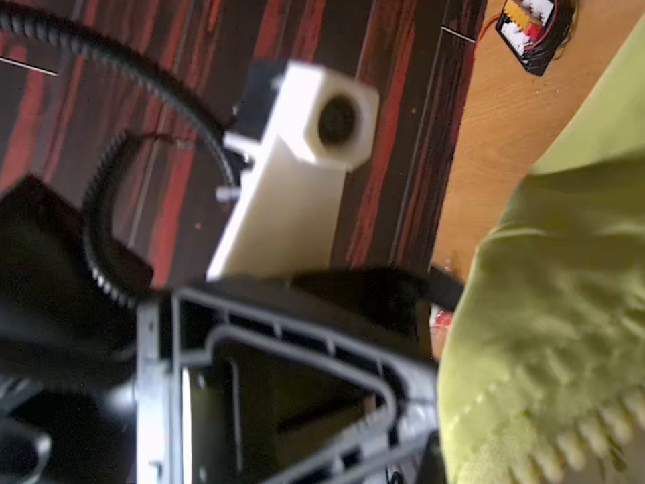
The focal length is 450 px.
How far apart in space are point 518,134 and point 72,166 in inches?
21.39

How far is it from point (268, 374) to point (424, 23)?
2.149ft

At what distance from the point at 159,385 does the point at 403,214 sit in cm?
57.8

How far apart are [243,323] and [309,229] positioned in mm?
66

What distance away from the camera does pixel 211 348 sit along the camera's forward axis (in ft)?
0.450

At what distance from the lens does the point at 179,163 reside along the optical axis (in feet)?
2.177

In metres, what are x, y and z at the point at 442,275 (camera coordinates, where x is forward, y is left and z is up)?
(0.183, -0.051, -0.013)

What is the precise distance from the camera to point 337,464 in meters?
0.116

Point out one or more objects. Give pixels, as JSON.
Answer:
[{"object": "ribbed black hose", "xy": [5, 22]}]

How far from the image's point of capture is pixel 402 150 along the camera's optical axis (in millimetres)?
686

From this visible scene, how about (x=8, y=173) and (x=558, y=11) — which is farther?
(x=8, y=173)

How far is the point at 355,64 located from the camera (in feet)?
2.178

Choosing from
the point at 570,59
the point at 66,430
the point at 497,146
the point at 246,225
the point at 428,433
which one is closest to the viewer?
the point at 428,433

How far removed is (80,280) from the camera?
0.671ft

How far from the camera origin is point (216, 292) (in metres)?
0.135

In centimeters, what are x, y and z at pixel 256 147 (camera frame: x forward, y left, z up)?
(17.8, 2.2, 3.3)

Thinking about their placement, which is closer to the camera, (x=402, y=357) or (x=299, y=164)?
(x=402, y=357)

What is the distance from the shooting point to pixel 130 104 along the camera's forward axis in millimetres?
650
